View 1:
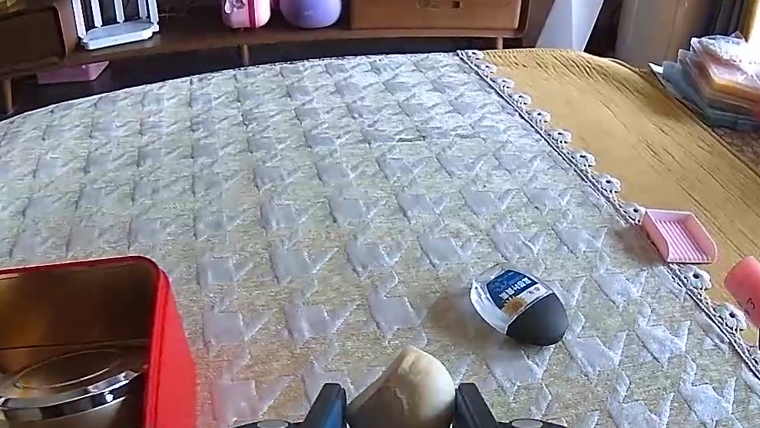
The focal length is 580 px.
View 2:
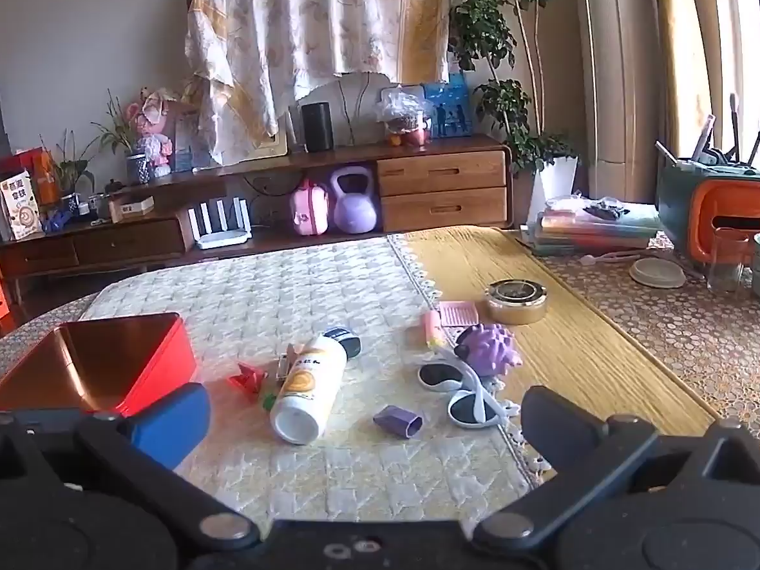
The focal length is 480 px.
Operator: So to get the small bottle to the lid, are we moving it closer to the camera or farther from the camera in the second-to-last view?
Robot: closer
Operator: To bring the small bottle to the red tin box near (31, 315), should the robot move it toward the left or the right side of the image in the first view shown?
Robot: left
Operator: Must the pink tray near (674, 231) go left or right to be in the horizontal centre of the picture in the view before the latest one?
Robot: left
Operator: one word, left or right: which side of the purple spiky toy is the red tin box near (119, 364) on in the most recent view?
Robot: left
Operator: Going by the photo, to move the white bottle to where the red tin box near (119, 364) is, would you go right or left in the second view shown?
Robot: left
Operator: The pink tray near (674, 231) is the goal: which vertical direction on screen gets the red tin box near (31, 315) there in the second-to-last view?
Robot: up
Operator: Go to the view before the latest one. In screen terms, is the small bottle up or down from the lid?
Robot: up
